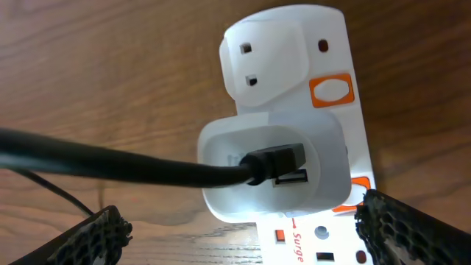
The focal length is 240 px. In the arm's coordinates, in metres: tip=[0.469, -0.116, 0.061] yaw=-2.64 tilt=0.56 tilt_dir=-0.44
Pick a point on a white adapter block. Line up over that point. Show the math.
White adapter block: at (239, 135)
Spot straight below the gripper: (242, 209)
Offset right in the picture: about -0.001 m
Offset up in the picture: about 0.034 m
Picture right, in the arm's axes = (cos(yaw), sin(yaw)) = (cos(-2.64), sin(-2.64)) = (-0.877, -0.481)
Picture up, in the arm's axes = (-sin(yaw), cos(yaw)) = (0.481, -0.877)
Move = offset right * picture right + offset up * picture up = -0.001 * (-0.877, -0.481) + 0.034 * (0.481, -0.877) = (0.017, -0.029) m
New position = tip + move = (0.469, -0.116) + (0.017, -0.029) = (0.486, -0.145) m
Length of the move = sqrt(0.017^2 + (-0.029)^2) = 0.034 m
Lined up already (within 0.02 m)? 0.034 >= 0.02, so no
